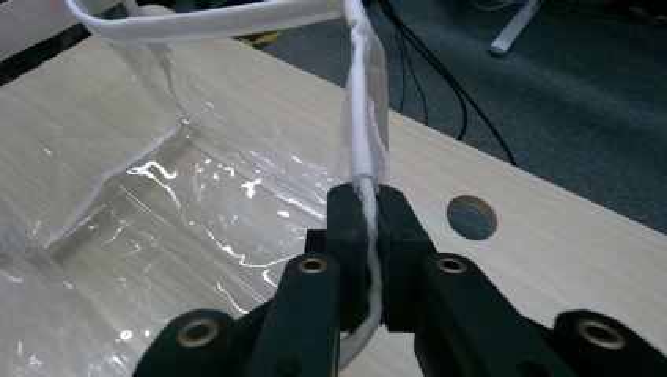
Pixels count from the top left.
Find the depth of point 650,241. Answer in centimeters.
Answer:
About 32 centimeters.
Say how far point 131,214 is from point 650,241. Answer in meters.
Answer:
About 0.50 meters.
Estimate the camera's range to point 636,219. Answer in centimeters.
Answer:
About 106 centimeters.
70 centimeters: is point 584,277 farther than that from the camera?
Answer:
No.
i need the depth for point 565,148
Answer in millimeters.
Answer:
About 1201 millimeters.
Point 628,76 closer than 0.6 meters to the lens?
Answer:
No.
